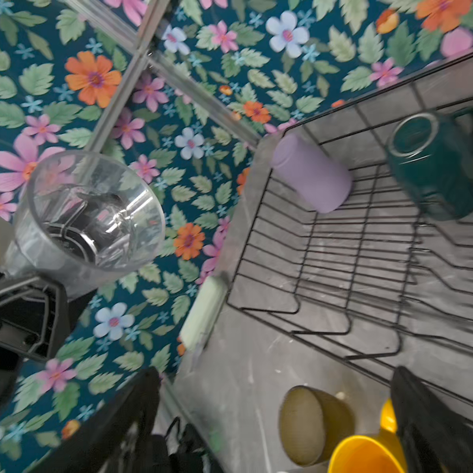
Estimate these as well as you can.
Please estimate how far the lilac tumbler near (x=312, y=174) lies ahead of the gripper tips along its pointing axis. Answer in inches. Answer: The remaining forward travel before the fingers are even with the lilac tumbler near (x=312, y=174) is 13.8 in.
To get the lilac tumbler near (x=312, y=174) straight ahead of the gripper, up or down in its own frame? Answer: For pointing at the lilac tumbler near (x=312, y=174), the required vertical shift in the gripper's frame is down.
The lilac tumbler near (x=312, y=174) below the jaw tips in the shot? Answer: No.
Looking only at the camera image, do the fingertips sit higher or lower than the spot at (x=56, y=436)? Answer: The fingertips are higher in the camera image.
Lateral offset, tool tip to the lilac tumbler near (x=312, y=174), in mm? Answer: The left/right gap between the gripper fingers and the lilac tumbler near (x=312, y=174) measures 70 mm right.
